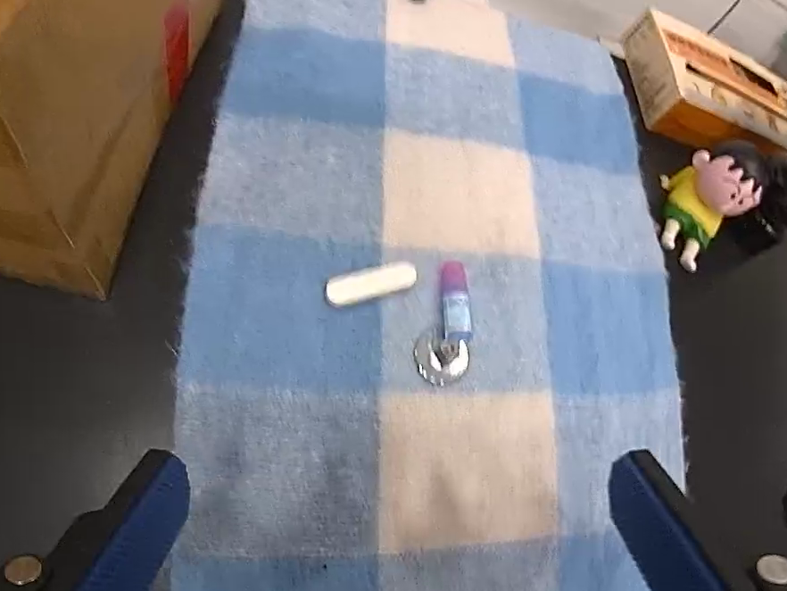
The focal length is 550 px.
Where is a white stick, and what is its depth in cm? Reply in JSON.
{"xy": [371, 282], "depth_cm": 35.6}
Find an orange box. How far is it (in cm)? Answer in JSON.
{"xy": [708, 87], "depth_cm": 48.3}
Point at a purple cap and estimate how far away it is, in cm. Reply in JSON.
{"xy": [453, 277], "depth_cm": 37.5}
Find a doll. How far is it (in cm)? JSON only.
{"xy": [708, 203], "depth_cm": 44.6}
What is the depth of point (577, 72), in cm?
50.5
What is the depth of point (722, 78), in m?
0.50
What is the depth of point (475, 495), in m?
0.34
